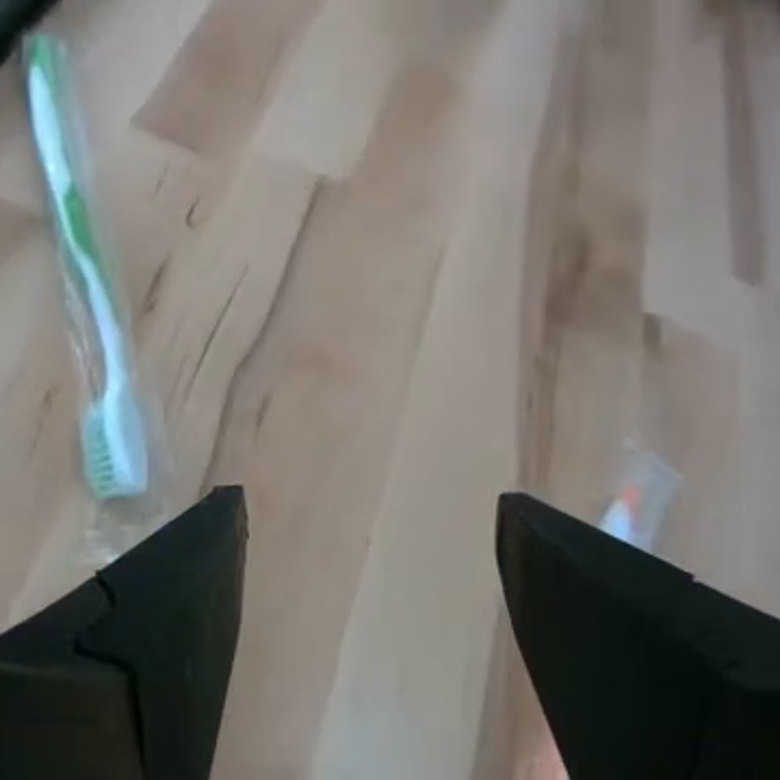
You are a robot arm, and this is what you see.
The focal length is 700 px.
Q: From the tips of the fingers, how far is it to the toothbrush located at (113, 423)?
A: 11.0 centimetres, roughly.
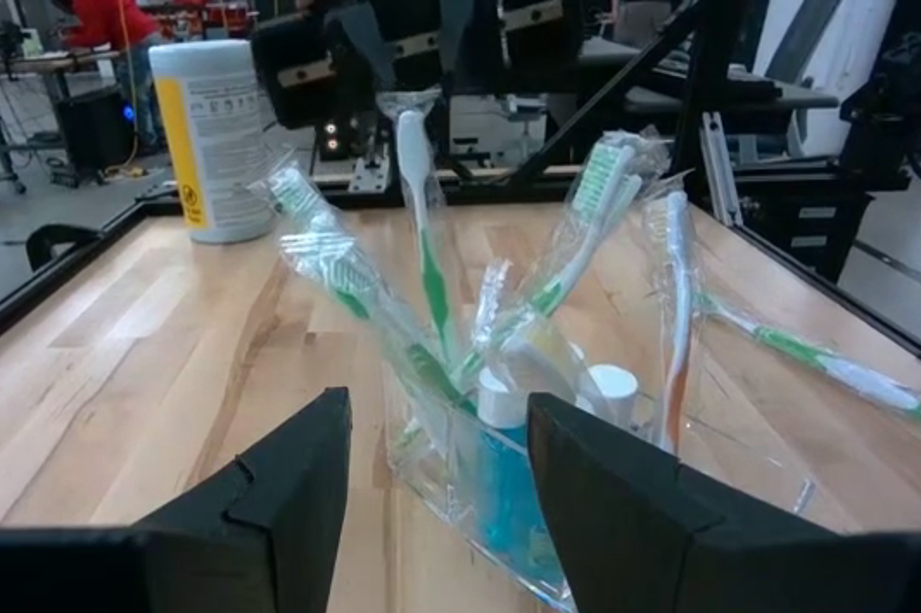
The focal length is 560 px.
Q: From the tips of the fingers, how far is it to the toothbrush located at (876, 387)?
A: 39.9 centimetres, roughly.
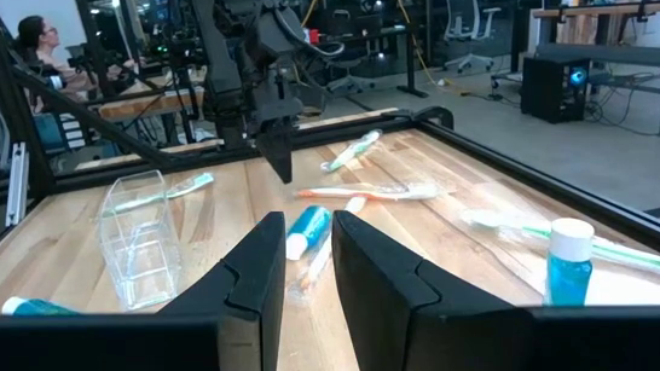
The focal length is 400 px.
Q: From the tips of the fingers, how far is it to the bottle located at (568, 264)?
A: 22.5 centimetres, roughly.
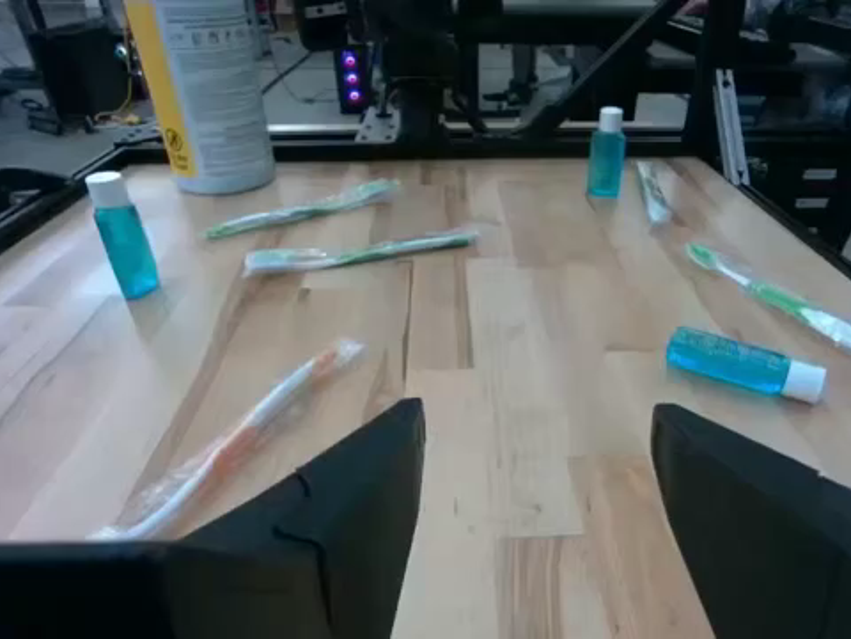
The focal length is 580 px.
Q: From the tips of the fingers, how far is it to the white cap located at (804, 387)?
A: 28.2 centimetres, roughly.
